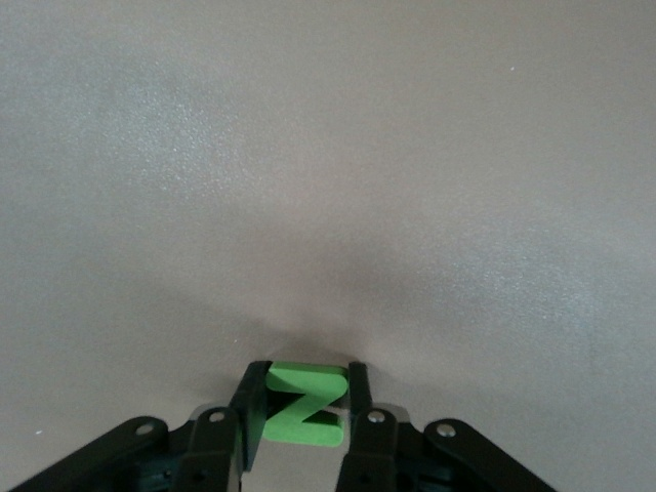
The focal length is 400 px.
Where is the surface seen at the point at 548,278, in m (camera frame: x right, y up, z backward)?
(0.087, -0.011, -0.157)

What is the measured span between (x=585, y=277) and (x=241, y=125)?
0.147 meters

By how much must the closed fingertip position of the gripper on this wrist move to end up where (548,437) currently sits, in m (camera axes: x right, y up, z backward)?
(0.101, -0.016, -0.001)

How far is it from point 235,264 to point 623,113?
0.160 meters

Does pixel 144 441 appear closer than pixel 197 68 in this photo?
Yes

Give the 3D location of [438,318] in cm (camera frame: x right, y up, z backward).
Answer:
(4.3, -2.7, -15.8)

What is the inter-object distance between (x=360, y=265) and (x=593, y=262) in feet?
0.307

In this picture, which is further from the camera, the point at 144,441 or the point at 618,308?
the point at 618,308

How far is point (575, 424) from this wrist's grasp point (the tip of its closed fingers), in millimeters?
113

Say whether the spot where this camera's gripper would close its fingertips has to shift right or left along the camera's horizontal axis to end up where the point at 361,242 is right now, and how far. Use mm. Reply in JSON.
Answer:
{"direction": "right", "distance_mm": 22}

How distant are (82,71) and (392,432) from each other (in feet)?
0.533

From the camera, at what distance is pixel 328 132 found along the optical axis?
0.488 ft

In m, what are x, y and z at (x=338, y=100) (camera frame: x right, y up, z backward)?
(0.003, 0.056, -0.148)

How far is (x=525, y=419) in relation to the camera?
6.45 inches

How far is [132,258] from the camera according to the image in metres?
0.152

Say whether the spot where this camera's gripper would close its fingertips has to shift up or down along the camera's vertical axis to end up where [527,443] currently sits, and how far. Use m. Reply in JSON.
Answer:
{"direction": "down", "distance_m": 0.019}

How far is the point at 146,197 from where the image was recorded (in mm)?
150

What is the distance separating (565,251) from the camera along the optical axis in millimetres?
156

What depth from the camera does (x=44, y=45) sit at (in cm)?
14.3

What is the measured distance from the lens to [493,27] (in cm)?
14.6

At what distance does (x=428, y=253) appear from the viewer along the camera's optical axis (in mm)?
155

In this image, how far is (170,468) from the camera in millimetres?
106

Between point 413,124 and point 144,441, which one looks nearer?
point 144,441

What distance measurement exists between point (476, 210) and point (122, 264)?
138 millimetres

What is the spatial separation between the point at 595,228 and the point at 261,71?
0.466 feet
